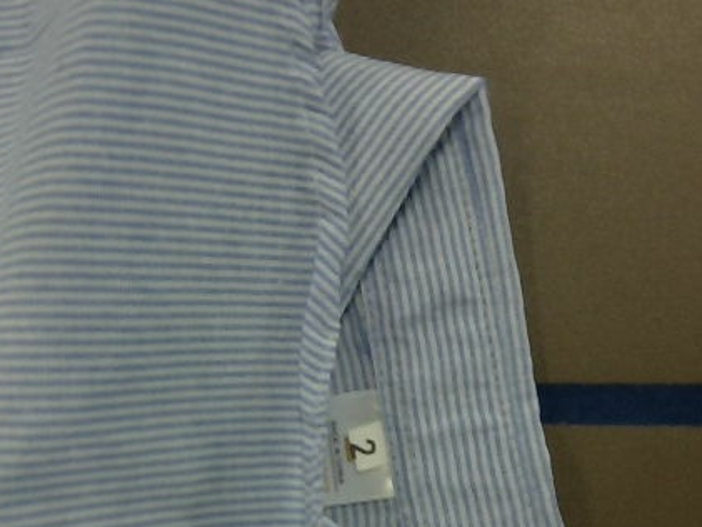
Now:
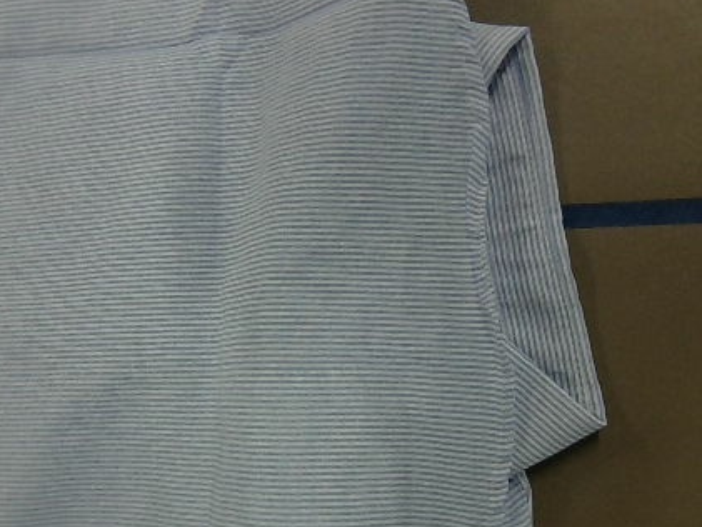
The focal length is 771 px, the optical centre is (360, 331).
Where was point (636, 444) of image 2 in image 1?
out of view
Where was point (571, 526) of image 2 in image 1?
out of view
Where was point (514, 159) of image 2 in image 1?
[458, 303]
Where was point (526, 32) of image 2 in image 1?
[479, 86]
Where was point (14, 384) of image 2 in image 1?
out of view
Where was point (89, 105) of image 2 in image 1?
out of view
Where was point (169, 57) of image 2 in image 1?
out of view
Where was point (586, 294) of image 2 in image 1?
out of view
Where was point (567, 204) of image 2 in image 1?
[547, 385]
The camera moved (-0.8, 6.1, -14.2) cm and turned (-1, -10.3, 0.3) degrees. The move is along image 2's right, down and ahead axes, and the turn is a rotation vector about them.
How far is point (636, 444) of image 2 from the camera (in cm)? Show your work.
Match in image 1: out of view, so can't triangulate
Depth by eye: about 30.2 cm
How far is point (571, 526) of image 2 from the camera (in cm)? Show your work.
Match in image 1: out of view, so can't triangulate
Depth by eye: about 30.8 cm
